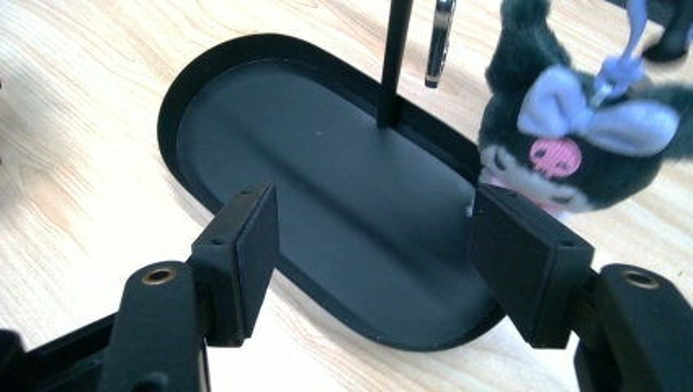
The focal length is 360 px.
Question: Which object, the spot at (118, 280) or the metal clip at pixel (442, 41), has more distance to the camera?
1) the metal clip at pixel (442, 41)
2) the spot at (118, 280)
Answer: 2

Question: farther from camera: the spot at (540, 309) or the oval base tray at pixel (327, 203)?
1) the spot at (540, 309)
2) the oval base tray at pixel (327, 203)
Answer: 2

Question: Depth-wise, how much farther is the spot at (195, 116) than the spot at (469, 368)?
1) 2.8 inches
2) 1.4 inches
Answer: 1

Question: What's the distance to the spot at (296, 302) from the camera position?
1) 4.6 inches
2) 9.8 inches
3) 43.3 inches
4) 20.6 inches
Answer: 2

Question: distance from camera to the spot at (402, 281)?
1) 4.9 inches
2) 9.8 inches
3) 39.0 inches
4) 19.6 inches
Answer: 2

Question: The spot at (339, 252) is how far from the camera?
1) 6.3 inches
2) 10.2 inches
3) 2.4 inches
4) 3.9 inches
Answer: 2

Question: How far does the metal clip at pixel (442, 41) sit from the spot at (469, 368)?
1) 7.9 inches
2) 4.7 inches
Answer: 1

